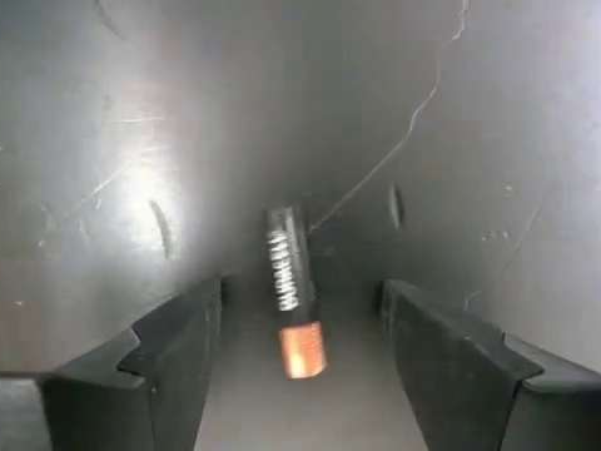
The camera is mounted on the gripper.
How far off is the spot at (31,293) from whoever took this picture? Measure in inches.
4.5

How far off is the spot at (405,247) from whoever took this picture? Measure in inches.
4.9

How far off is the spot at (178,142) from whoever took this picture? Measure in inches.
4.7

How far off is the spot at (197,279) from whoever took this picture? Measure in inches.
4.7

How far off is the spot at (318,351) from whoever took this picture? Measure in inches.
4.5

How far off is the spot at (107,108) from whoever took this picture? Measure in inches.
4.7

